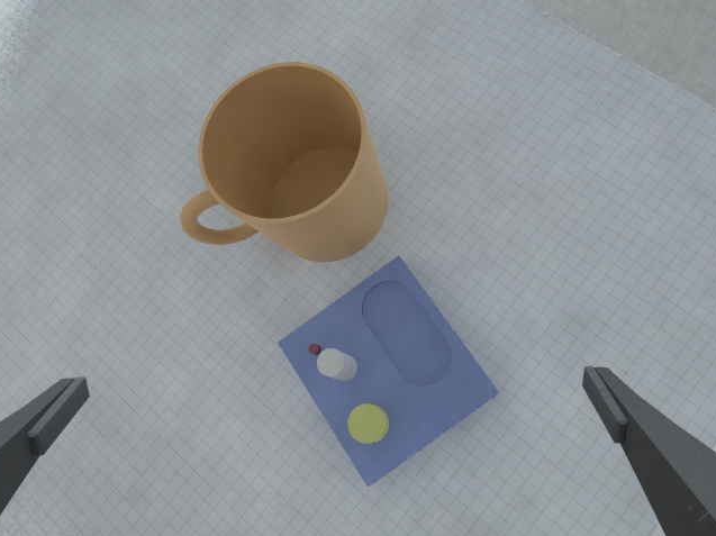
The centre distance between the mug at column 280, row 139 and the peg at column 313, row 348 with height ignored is 10 cm.
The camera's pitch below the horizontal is 71°.
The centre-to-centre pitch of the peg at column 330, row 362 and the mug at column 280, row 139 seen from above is 12 cm.
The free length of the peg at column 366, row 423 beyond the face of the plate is 1 cm.
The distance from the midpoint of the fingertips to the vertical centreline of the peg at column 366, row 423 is 4 cm.
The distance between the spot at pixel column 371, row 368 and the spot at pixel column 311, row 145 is 16 cm.
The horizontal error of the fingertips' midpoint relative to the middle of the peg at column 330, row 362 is 7 cm.
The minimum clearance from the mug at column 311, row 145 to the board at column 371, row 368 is 2 cm.
